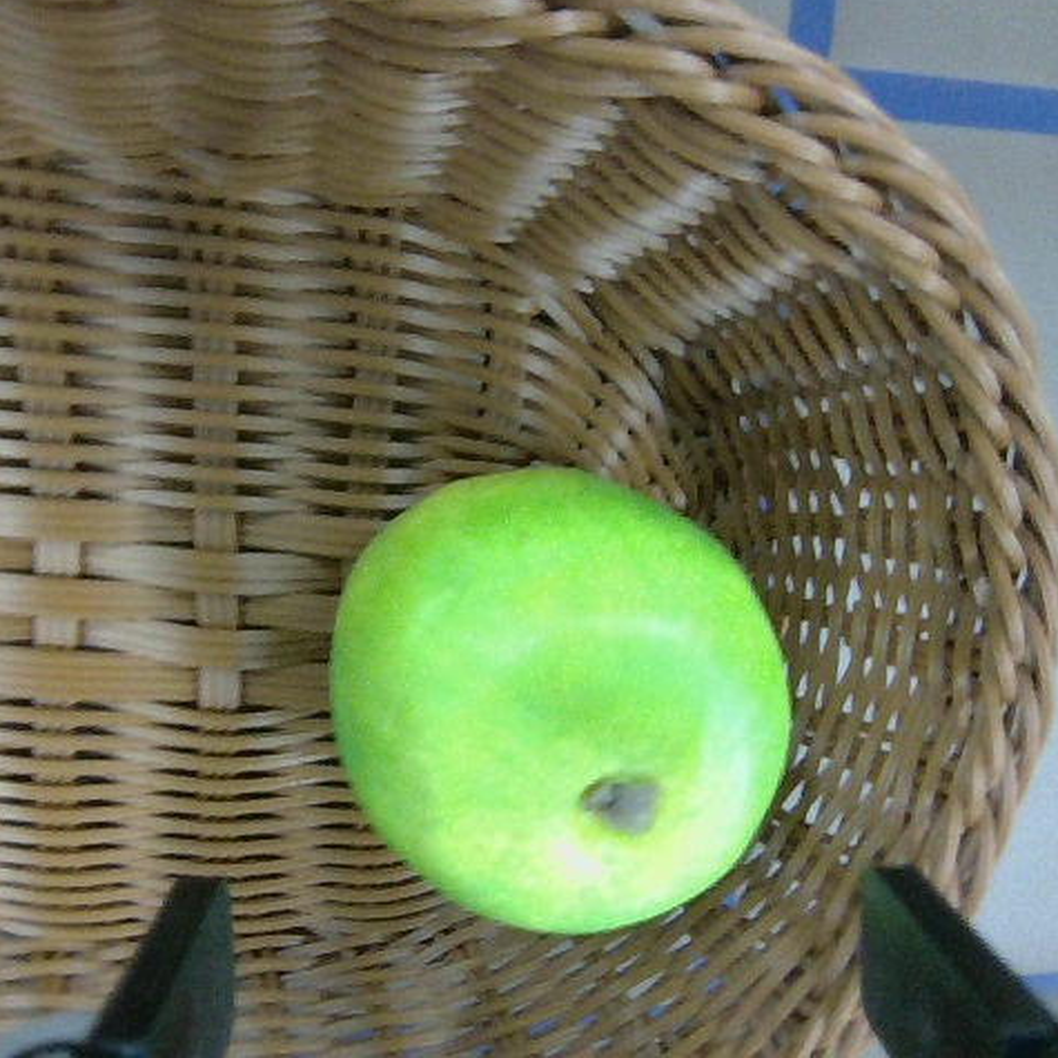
> Is the apple located at (560,696)'s width under 2 inches? (yes/no)
no
> What is the depth value of the apple located at (560,696)? I need it in inches.
Depth: 6.5 inches.
